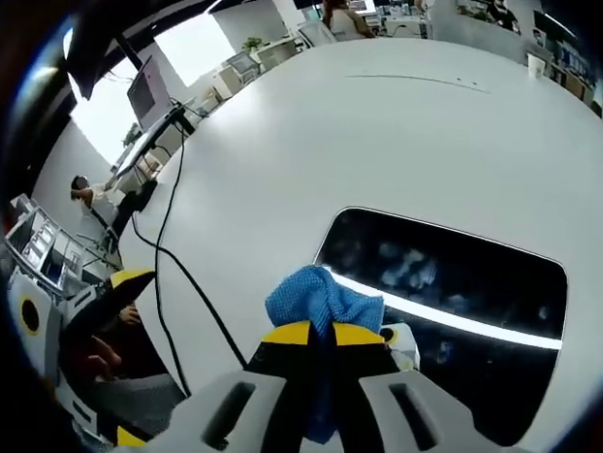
camera depth of the white table at [396, 131] (centimetres):
20.4
farthest of the blue cloth at [324, 301] and the spot at pixel [232, 86]:
spot at pixel [232, 86]
the spot at pixel [227, 85] depth (centimetres):
306.2
viewer distance to the spot at pixel [272, 127] (centimetres):
31.4
the spot at pixel [398, 142] camera depth (centimetres):
19.4
